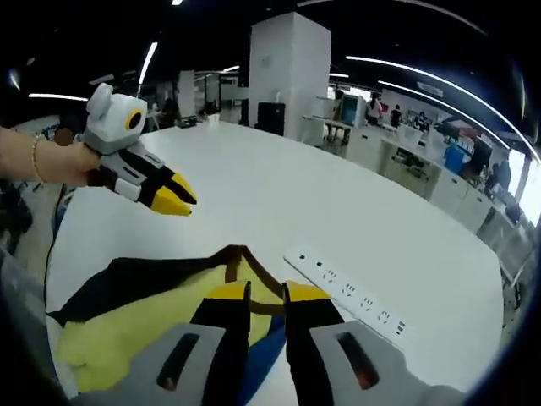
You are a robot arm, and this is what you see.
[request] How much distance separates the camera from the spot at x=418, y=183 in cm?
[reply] Approximately 249.4 cm
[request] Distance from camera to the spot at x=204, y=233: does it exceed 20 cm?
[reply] Yep
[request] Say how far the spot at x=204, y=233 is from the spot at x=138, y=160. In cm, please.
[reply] Approximately 20.7 cm
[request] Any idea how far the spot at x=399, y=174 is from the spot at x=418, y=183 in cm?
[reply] Approximately 44.0 cm
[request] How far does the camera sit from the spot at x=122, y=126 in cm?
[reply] Approximately 14.1 cm
